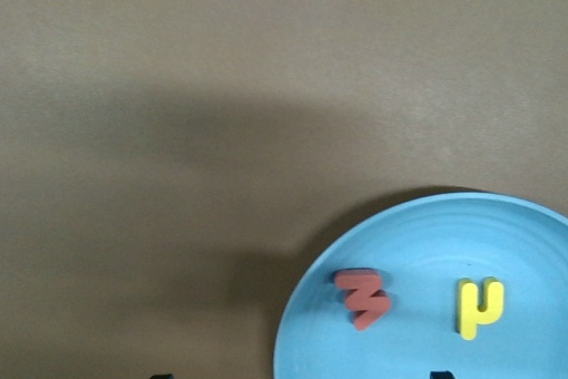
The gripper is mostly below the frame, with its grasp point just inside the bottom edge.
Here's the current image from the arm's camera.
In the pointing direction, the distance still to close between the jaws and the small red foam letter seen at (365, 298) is 7.3 centimetres.
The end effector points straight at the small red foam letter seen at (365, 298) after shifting 3.0 centimetres to the right and 0.9 centimetres up.
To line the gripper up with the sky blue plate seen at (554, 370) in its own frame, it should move 14.0 centimetres to the right and 3.6 centimetres down.
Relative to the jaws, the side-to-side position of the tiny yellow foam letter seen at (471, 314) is 8.8 centimetres to the right.
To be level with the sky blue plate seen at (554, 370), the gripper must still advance 7.9 centimetres.
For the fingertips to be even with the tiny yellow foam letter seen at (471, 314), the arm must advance 7.1 centimetres.
